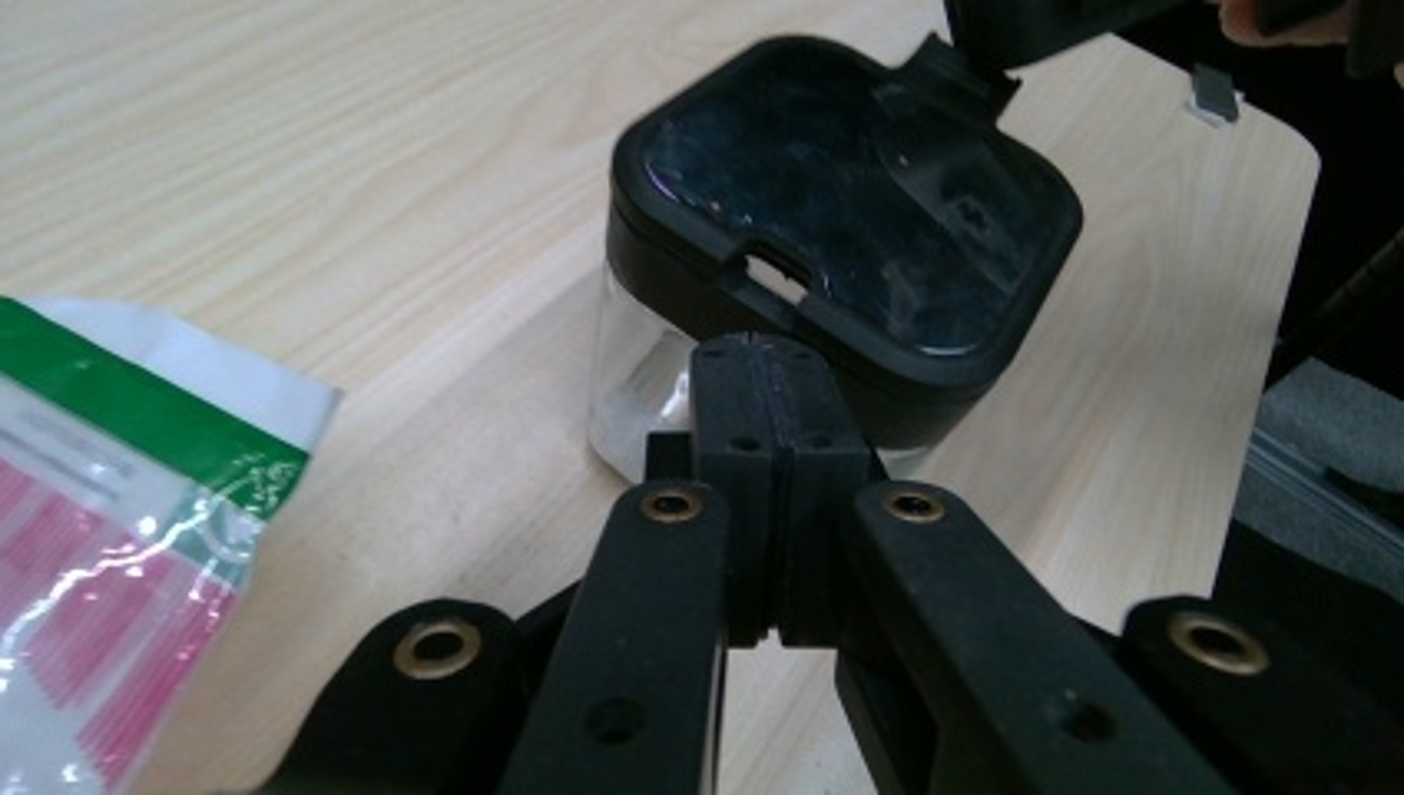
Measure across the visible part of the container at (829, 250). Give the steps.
Physical size ≈ 7.4 cm
Edge pixels: (669, 100), (1034, 315)
Size in pixels = √((1034 - 669)² + (315 - 100)²) = 424 px
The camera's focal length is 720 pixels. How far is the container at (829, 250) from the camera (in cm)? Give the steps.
Distance = focal length · physical size / size in pixels = 720 · 7.4 / 424 = 12.6 cm
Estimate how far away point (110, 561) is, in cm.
10.4
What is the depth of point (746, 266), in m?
0.117
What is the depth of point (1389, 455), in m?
1.186
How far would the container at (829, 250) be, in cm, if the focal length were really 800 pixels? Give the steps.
Distance = focal length · physical size / size in pixels = 800 · 7.4 / 424 = 14.0 cm
